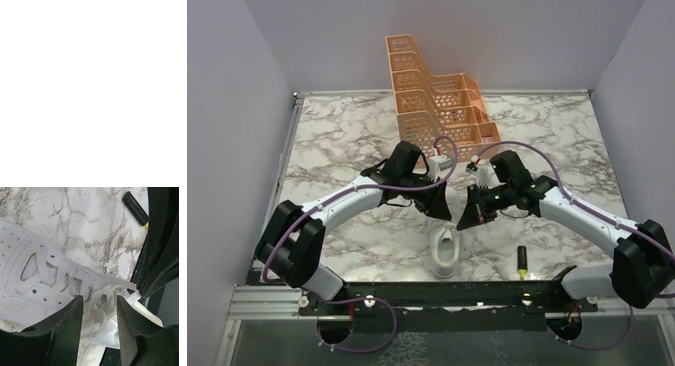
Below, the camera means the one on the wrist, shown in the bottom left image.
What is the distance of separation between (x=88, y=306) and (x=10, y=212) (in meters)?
0.15

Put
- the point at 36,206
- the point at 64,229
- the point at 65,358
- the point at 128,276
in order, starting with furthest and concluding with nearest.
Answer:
the point at 128,276
the point at 64,229
the point at 36,206
the point at 65,358

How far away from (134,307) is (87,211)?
174mm

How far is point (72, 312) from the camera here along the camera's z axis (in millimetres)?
104

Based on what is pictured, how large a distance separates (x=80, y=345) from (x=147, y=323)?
221 mm

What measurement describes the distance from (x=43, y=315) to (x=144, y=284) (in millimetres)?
110

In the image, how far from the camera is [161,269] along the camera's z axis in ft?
0.40

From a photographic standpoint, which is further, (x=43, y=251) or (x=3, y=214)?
(x=3, y=214)

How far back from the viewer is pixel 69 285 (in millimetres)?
162

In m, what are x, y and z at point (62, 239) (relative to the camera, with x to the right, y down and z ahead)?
(-0.040, -0.056, 0.250)

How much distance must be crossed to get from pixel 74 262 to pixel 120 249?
6.53 inches

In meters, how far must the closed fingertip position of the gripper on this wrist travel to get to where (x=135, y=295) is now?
0.04

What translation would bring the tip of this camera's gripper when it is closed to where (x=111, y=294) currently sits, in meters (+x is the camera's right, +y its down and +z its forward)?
(0.013, -0.002, 0.018)

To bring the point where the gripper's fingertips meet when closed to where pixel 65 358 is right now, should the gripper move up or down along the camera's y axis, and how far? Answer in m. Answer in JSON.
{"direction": "down", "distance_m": 0.022}

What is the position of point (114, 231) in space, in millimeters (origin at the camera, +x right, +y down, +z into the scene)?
(49, -85, 307)

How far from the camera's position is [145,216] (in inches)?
13.07

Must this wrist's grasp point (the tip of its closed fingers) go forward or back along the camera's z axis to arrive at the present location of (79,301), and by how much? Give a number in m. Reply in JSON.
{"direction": "back", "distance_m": 0.020}

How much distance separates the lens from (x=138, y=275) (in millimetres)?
352

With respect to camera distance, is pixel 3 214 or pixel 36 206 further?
pixel 36 206

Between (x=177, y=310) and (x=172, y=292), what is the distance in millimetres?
64

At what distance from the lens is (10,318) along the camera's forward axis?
186mm

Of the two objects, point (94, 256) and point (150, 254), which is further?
point (94, 256)

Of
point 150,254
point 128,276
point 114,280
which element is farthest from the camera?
point 128,276

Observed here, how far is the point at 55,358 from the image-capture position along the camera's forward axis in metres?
0.07

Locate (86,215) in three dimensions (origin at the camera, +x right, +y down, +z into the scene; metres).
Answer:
(-0.004, -0.101, 0.271)

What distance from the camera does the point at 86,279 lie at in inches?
6.47

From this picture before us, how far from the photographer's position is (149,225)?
0.12 metres
